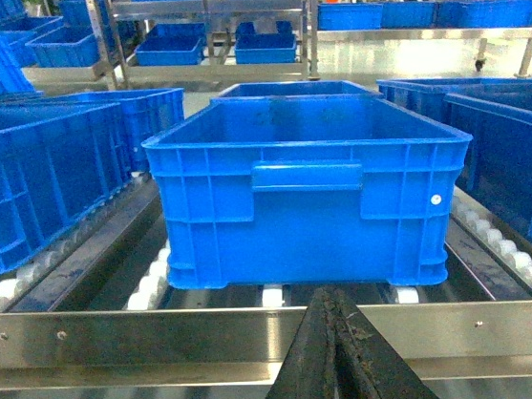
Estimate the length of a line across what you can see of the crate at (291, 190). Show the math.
True size ≈ 29.1 cm
Endpoints: (160, 193), (452, 188)
Apparent size = √((452 − 160)² + (193 − 188)²) = 292 px
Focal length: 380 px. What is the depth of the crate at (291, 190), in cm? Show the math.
Distance = focal length × true size ÷ apparent size = 380 × 29.1 ÷ 292 = 37.9 cm
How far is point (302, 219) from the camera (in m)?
0.391
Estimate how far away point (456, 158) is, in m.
0.370
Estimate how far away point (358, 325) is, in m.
0.084
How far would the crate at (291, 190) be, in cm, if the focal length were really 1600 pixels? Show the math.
Distance = focal length × true size ÷ apparent size = 1600 × 29.1 ÷ 292 = 159.5 cm
